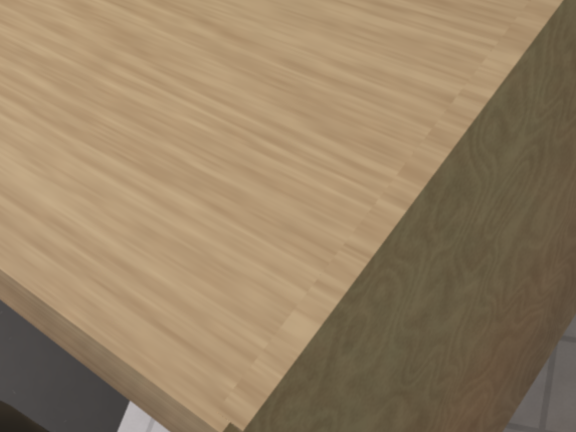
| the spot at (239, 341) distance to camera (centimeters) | 21.1 |
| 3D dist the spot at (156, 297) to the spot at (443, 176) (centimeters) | 8.8 |
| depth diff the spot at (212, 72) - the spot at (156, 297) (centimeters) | 4.5 |
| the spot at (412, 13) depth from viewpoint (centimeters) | 26.1 |
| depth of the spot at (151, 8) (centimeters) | 30.0 |
